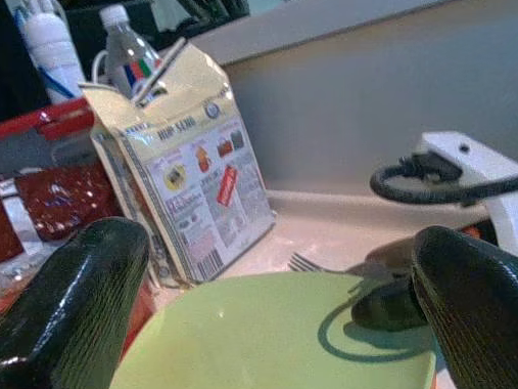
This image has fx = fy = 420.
Compare the depth of the green plate and the snack bag at pixel column 181, row 134. Which is farther? snack bag
So how long's the snack bag at pixel column 181, row 134? Answer in centimetres. Round it. Digits only. 22
